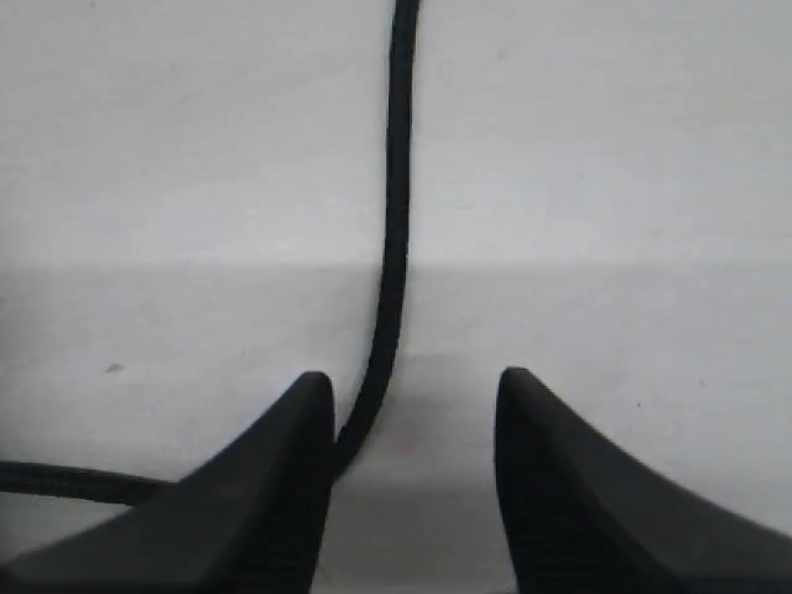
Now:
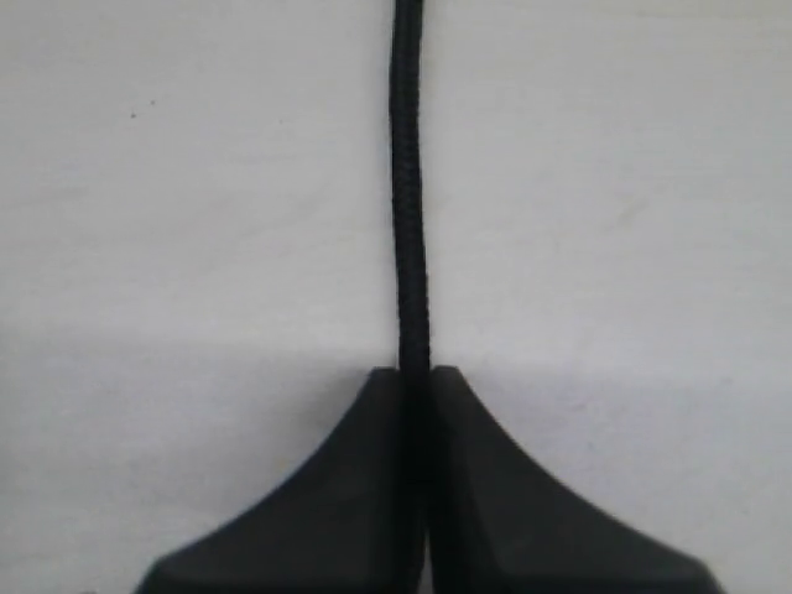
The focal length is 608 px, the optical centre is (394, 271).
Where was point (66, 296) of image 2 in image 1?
[67, 175]
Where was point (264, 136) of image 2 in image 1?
[201, 35]
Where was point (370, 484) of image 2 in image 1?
on the gripper
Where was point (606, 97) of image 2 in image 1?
out of view
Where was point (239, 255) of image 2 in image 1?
[194, 133]
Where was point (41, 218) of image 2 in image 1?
[37, 117]
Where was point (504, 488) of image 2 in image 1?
on the gripper
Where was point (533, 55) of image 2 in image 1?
out of view
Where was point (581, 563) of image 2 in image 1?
on the gripper
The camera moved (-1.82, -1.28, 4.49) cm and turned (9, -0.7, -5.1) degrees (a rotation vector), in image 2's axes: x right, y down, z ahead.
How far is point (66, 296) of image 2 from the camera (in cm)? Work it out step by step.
Same point in image 1: (67, 175)
Lens distortion: small
Without the rotation = (67, 175) rotated by (-9, 0.7, 5.1) degrees = (87, 244)
Parallax in y = 244 - 296 = -52 px
Pixels from centre = 244 - 271 = -27 px
Depth = (focal length * move down - pixels from centre * move ahead) / parallax = (608 * (-1.28) - (-27) * 4.49) / (-52) = (-778.24 - (-121.23)) / (-52) = -657.01 / (-52) = 12.6 cm
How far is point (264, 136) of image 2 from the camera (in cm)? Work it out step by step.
Same point in image 1: (201, 35)
Lens distortion: small
Without the rotation = (201, 35) rotated by (-9, 0.7, 5.1) degrees = (235, 125)
Parallax in x = 235 - 264 = -29 px
Pixels from centre = 235 - 394 = -159 px
Depth = (focal length * move right - pixels from centre * move ahead) / parallax = (608 * (-1.82) - (-159) * 4.49) / (-29) = (-1106.56 - (-713.91)) / (-29) = -392.65 / (-29) = 13.5 cm
